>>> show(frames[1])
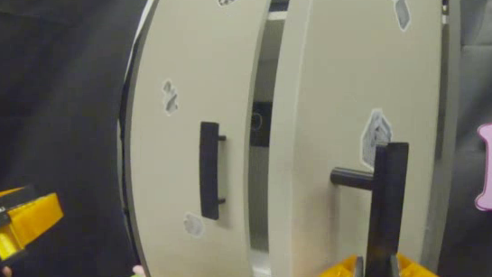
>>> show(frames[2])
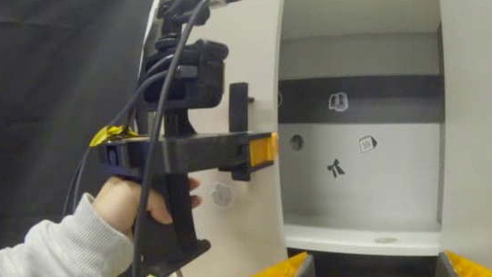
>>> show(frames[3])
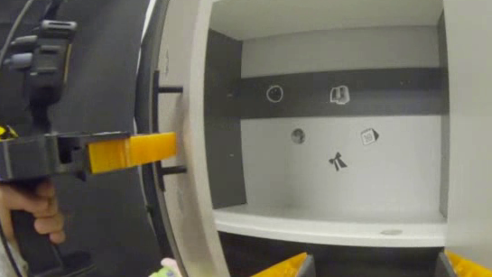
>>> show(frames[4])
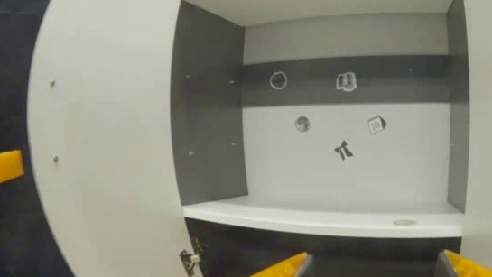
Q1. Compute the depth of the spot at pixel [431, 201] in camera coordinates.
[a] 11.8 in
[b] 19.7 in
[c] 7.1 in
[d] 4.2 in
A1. b

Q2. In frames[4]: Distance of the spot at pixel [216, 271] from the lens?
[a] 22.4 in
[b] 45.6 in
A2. a

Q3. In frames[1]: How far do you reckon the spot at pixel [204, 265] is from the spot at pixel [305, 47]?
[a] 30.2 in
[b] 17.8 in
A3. b

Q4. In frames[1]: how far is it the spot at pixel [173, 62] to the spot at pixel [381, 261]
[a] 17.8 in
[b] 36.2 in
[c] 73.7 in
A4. a

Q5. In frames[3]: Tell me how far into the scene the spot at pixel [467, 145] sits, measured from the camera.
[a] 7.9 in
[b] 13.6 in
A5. a

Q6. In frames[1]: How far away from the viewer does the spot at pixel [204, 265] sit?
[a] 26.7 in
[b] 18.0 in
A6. b

